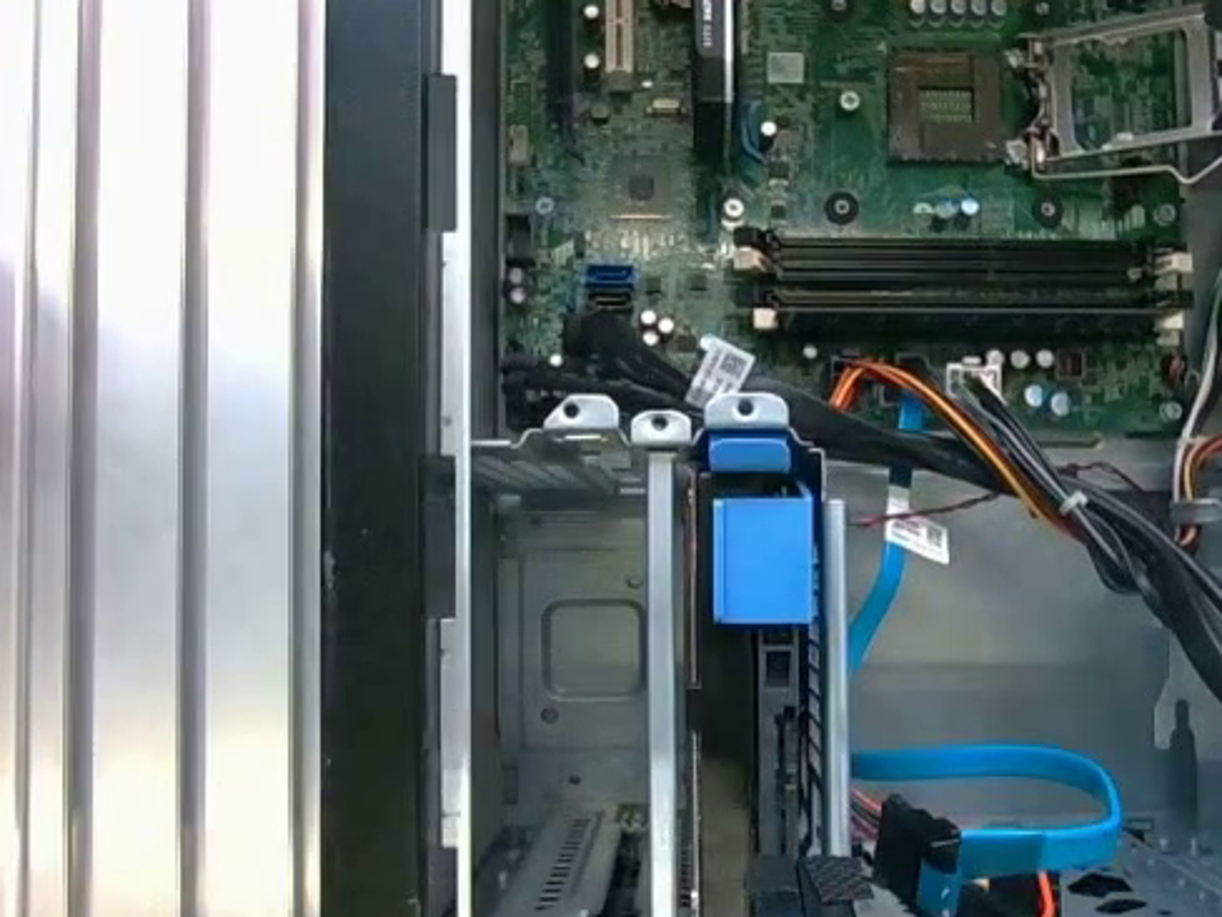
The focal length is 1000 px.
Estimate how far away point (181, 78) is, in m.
0.364
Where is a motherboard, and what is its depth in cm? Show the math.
Location: (777, 108)
Opposite edges: (507, 171), (1170, 171)
Apparent size = 1170 - 507 = 663 px
Physical size ≈ 23.2 cm
Distance from the camera = focal length * physical size / apparent size = 1000 * 23.2 / 663 = 35.0 cm
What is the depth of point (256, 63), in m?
0.366
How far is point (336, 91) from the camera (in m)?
0.189
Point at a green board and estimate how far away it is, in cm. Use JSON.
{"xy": [617, 189], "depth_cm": 35.0}
